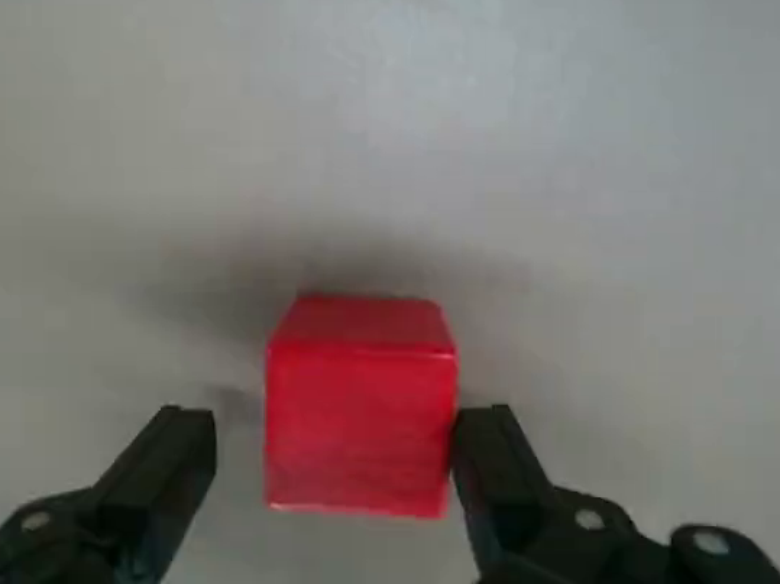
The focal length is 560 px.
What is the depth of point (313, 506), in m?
0.140
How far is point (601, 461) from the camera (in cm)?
19.2
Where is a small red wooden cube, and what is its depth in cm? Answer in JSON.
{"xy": [361, 404], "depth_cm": 13.5}
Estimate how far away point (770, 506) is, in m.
0.193
